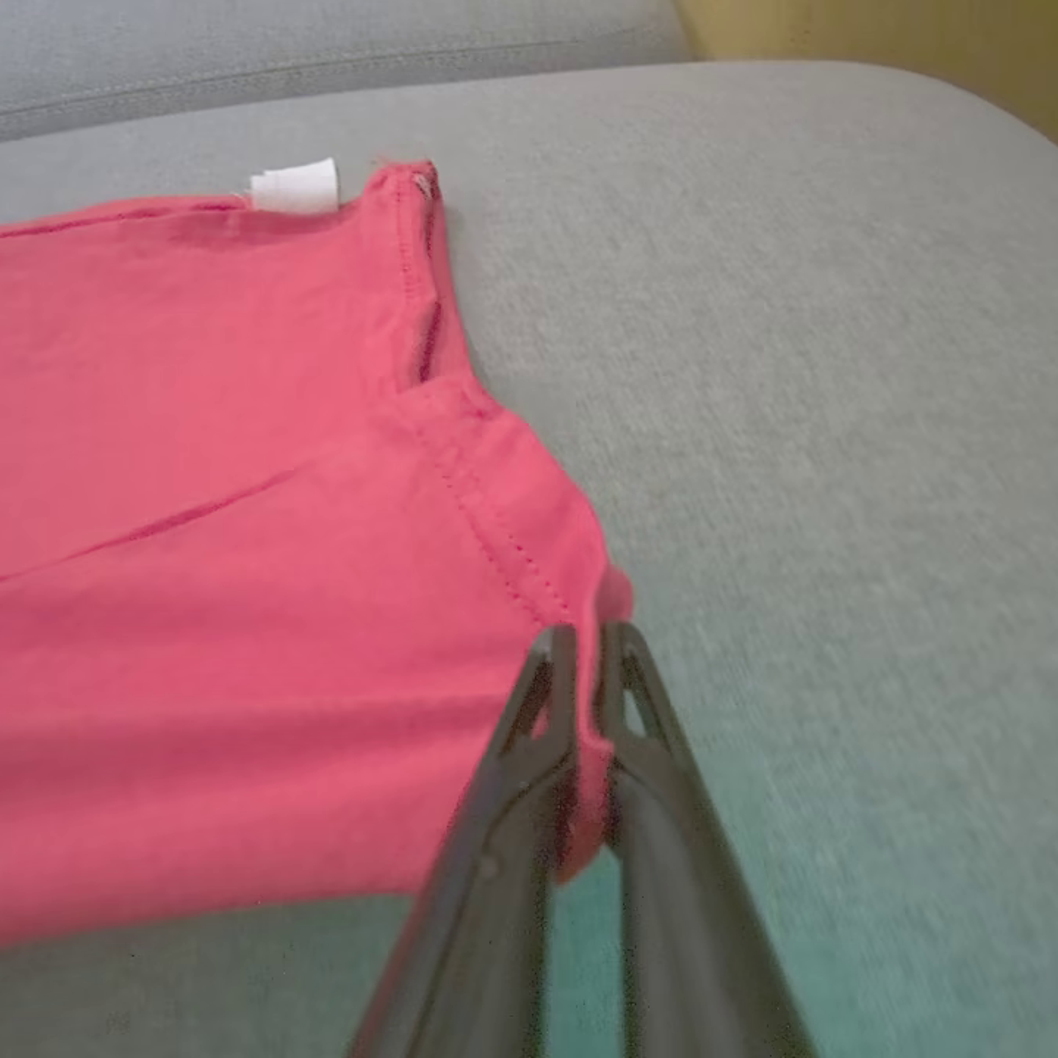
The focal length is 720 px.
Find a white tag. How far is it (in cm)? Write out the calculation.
Position in the image: (299, 188)
Endpoints: (251, 200), (337, 183)
Size in the image = √((337 - 251)² + (200 - 183)²) = 88 px
Physical size ≈ 2.9 cm
Depth = focal length · physical size / size in the image = 720 · 2.9 / 88 = 23.7 cm
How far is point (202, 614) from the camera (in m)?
0.141
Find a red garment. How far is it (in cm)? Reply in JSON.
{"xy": [115, 423], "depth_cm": 18.2}
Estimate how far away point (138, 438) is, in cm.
17.9
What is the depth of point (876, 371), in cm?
20.5
